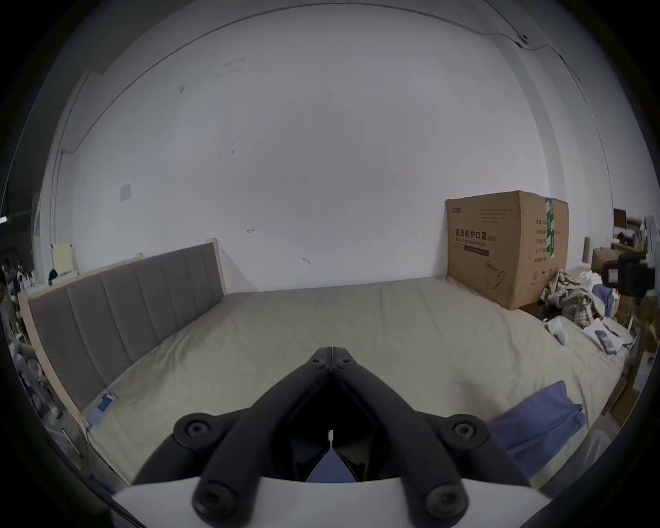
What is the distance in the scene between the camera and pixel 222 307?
971mm

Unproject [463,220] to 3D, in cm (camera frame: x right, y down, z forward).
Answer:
(76.0, -25.5, 93.1)

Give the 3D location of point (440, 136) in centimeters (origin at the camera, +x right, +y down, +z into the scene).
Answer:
(71.4, -83.6, 95.6)

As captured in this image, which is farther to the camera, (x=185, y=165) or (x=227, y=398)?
(x=185, y=165)

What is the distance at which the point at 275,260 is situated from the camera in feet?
3.870

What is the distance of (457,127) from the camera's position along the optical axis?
924 mm

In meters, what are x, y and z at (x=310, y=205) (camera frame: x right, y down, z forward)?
(-0.118, -0.347, 1.101)

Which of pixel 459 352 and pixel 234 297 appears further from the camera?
pixel 234 297

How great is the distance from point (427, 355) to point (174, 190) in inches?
69.33

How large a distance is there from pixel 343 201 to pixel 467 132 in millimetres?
1052

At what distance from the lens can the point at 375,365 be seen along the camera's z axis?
471mm

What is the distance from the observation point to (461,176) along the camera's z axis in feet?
3.320

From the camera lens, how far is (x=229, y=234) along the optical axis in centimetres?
114.9

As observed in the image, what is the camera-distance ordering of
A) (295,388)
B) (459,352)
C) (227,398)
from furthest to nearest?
(459,352)
(227,398)
(295,388)

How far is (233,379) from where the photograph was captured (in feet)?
1.422

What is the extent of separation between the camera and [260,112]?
3.165ft

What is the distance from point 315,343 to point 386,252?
751mm

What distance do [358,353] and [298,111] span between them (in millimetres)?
1323

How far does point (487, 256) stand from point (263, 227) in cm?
125.1

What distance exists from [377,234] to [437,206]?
43.7 cm

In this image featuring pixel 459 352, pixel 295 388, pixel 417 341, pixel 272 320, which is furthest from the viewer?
pixel 272 320

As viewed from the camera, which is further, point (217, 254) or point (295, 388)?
point (217, 254)

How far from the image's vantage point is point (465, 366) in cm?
38.7
